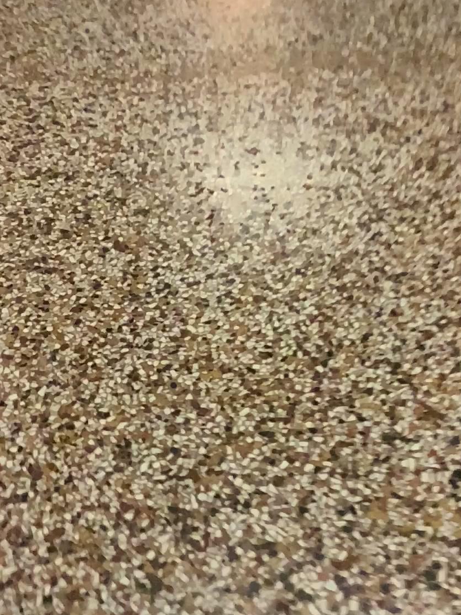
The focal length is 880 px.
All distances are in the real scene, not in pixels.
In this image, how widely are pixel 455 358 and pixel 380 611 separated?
1.71 ft

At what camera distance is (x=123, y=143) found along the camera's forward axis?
2.16m

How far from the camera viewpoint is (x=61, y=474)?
143 centimetres

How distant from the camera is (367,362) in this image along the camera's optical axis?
158cm

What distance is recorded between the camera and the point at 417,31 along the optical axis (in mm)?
2537

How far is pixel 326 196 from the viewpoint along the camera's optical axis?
1.96m

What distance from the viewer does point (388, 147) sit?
209 centimetres

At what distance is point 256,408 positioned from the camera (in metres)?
1.51

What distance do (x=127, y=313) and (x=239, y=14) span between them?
4.42ft

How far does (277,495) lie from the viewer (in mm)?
1382

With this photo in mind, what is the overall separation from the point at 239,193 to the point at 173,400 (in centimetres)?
63

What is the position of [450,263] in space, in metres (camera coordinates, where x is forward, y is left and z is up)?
(1.76, -0.45, 0.09)

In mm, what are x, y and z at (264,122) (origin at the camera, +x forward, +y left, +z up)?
(2206, -86, 463)

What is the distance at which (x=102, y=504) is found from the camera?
139 cm

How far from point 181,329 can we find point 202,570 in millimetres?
513

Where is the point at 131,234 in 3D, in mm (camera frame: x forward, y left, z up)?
(1893, 211, 156)
